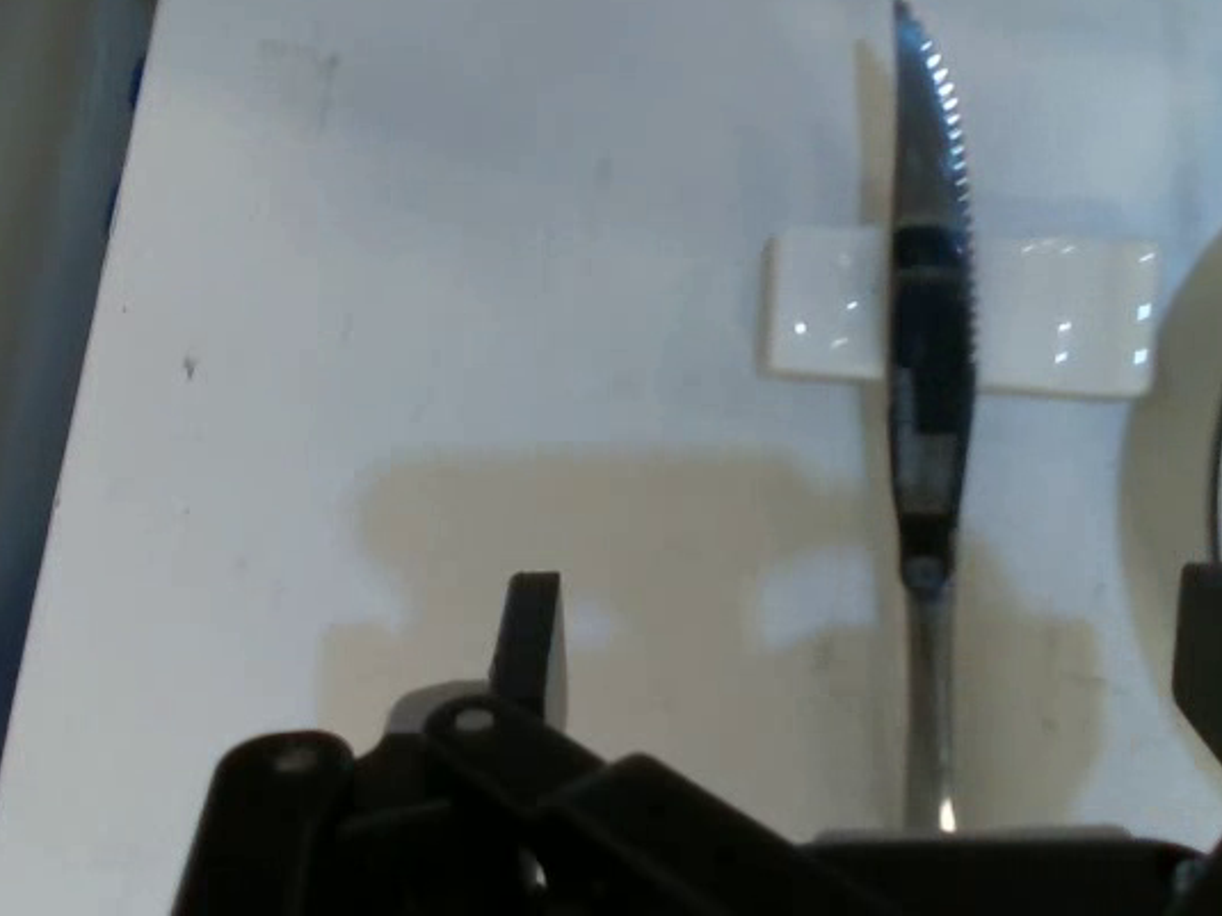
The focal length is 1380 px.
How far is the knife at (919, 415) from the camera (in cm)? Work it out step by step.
Actual size: about 1.6 cm
Edges: (887, 415), (971, 415)
Size in pixels = 971 - 887 = 84 px
Depth = focal length * actual size / size in pixels = 1380 * 1.6 / 84 = 26.3 cm
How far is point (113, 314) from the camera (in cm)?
32.5
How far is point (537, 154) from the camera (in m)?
0.307
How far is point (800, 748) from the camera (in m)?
0.294
